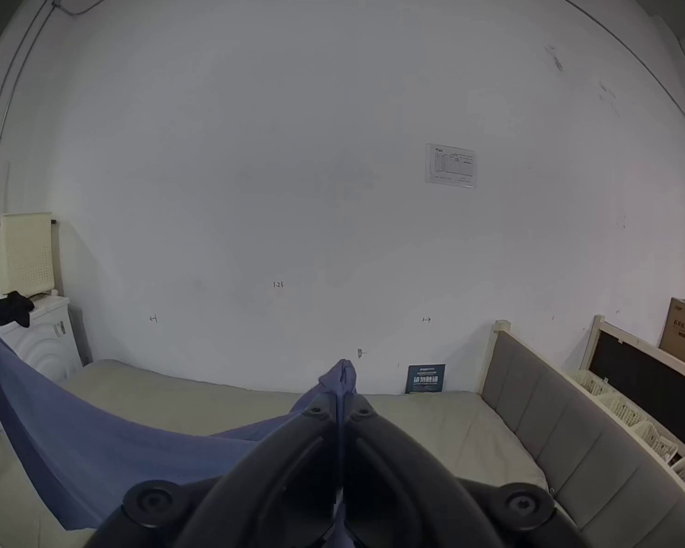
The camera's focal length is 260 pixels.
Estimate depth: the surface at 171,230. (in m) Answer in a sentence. The camera is separated from the surface at 171,230 by 0.967 meters.
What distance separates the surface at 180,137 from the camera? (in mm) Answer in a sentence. Looking through the camera, the surface at 180,137 is about 896 millimeters away.
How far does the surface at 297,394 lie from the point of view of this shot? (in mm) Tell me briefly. The surface at 297,394 is at a depth of 1044 millimeters.
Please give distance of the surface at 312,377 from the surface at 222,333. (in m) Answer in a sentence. The vector from the surface at 312,377 to the surface at 222,333 has a length of 0.436 meters.
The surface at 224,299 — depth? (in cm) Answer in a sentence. Seen from the camera, the surface at 224,299 lies at a depth of 102.2 centimeters.
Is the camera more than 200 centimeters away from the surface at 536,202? Nope
